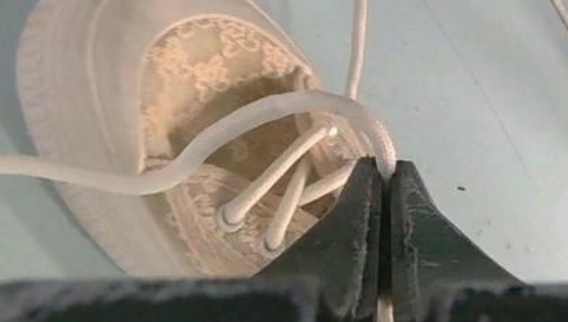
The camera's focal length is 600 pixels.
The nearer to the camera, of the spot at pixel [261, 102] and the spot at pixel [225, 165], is the spot at pixel [261, 102].
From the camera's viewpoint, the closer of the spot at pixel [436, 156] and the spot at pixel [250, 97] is the spot at pixel [250, 97].
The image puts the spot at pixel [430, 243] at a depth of 3.5 inches.
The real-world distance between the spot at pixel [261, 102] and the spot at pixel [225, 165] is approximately 1.5 inches.
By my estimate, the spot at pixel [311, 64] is 11.2 inches from the camera.
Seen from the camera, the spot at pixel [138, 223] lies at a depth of 7.8 inches.
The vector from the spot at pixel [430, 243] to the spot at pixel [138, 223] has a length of 5.0 inches.
